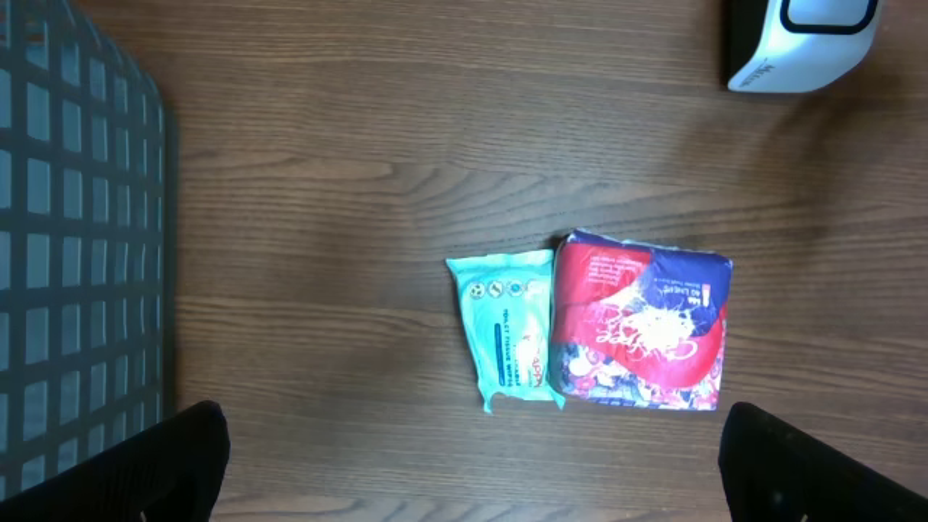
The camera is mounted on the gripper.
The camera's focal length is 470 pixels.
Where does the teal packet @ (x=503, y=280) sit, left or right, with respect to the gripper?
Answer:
Right
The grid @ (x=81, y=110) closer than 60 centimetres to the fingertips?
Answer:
Yep
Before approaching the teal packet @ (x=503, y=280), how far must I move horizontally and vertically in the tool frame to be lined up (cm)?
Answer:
Right by 3.0 centimetres, down by 10.6 centimetres
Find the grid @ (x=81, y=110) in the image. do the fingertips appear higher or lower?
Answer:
Lower
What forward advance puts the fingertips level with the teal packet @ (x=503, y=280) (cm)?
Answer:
26.2 centimetres
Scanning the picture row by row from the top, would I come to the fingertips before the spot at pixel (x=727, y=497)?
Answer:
Yep
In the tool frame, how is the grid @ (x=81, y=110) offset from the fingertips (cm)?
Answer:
Left by 21.3 centimetres, up by 3.4 centimetres, forward by 19.8 centimetres
